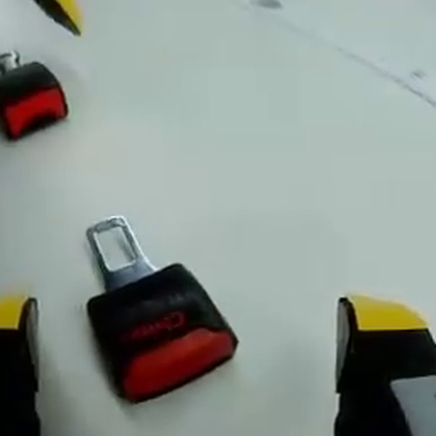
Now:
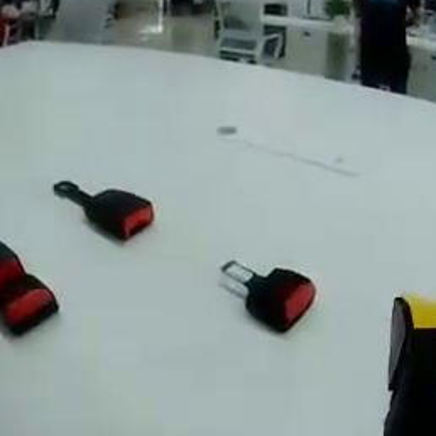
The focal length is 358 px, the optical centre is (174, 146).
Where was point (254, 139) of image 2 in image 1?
[306, 20]
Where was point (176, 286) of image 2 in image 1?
[30, 232]
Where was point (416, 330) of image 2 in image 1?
on the gripper
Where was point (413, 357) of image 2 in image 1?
on the gripper
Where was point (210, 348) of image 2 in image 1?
hidden
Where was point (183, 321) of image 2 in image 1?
hidden
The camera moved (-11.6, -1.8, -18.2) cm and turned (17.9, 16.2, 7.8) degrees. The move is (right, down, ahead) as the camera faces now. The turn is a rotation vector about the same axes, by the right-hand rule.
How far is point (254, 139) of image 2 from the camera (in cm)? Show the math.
Match in image 1: (306, 20)
Lens distortion: too large to triangulate
Estimated depth ≈ 62.0 cm
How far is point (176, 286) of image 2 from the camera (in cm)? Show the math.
Match in image 1: (30, 232)
Lens distortion: too large to triangulate
Estimated depth ≈ 31.2 cm
